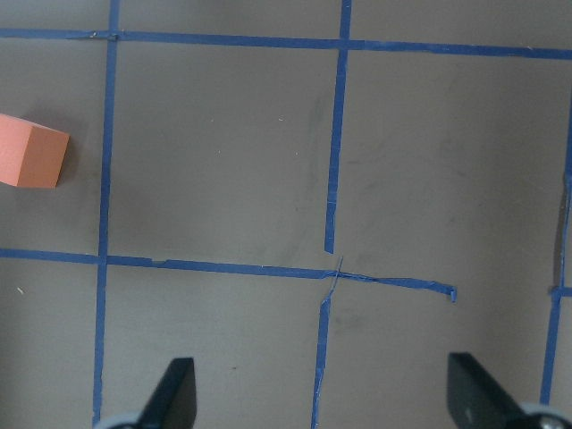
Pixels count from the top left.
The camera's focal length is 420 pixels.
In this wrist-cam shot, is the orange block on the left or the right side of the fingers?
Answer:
Going by the photo, left.
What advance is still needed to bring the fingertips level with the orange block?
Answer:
It's 9.6 inches.
